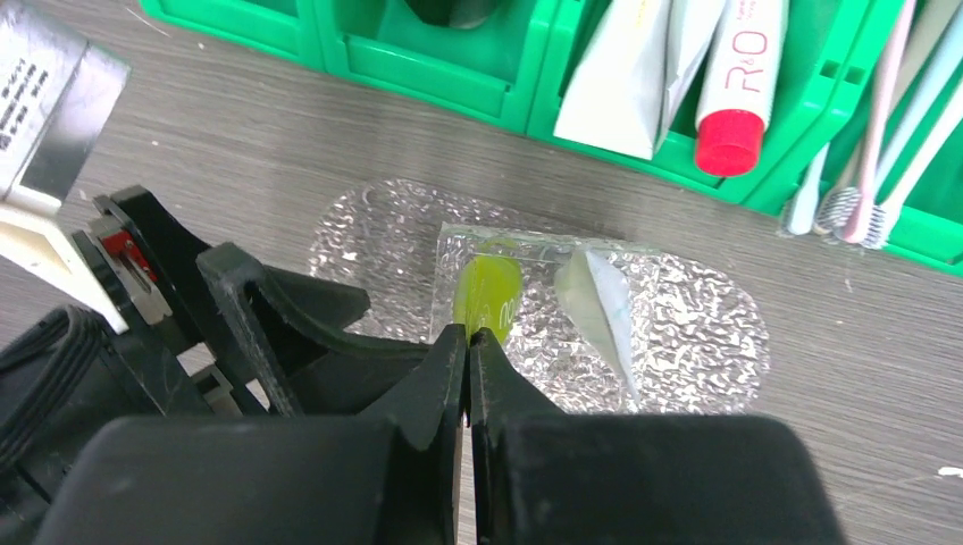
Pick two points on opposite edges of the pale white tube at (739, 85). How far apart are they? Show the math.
Real span ≈ 3.0 cm
Edges: (705, 78), (774, 92)
Span in the image = √((774 - 705)² + (92 - 78)²) = 70 px
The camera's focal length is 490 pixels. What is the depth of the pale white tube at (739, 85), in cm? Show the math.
Distance = focal length × real span / span in the image = 490 × 3.0 / 70 = 21.0 cm
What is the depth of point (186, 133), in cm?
33.0
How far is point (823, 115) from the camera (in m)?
0.204
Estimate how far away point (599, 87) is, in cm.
24.0
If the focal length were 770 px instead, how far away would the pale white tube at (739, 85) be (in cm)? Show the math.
Distance = focal length × real span / span in the image = 770 × 3.0 / 70 = 33.0 cm
